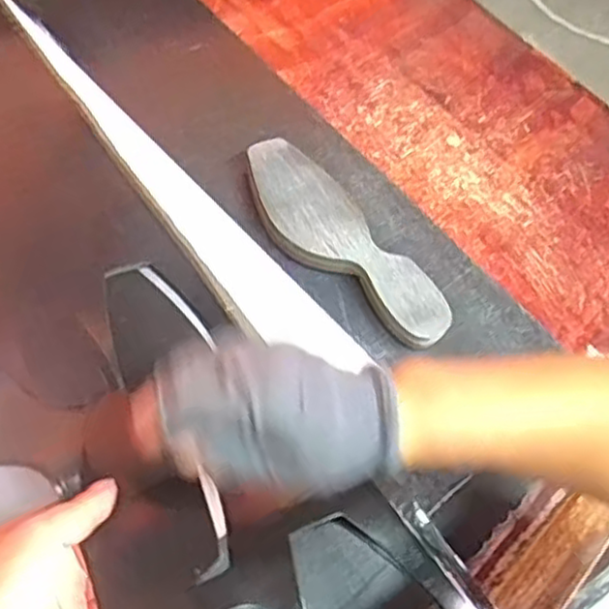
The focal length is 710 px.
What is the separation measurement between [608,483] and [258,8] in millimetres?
563

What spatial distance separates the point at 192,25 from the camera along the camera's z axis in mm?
671

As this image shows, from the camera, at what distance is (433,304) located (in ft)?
1.75

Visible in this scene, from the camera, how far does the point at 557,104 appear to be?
28.81 inches

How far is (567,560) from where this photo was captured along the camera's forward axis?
1.503 ft

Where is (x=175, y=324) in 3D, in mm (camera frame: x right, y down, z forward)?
(-84, 13, 468)

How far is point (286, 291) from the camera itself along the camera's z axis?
0.50 metres

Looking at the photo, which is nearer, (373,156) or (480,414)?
(480,414)

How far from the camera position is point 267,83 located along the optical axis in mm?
653

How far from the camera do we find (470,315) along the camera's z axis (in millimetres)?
561

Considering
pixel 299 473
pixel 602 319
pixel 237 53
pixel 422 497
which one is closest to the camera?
pixel 299 473

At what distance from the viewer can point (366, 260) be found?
0.54 metres

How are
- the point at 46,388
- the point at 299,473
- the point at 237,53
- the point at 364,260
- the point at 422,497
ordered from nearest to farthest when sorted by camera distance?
the point at 299,473 < the point at 46,388 < the point at 422,497 < the point at 364,260 < the point at 237,53

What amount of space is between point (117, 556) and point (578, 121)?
61.4cm

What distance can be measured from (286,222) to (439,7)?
1.234ft

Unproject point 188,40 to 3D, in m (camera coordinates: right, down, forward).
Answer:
(-0.106, -0.242, 0.657)

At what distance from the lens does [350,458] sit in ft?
1.09

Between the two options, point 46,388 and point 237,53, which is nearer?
point 46,388

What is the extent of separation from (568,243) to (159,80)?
0.39 metres

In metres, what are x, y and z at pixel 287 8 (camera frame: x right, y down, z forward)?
(-0.017, -0.297, 0.718)

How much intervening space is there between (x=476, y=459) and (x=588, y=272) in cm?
33.5

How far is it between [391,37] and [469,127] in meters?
0.13
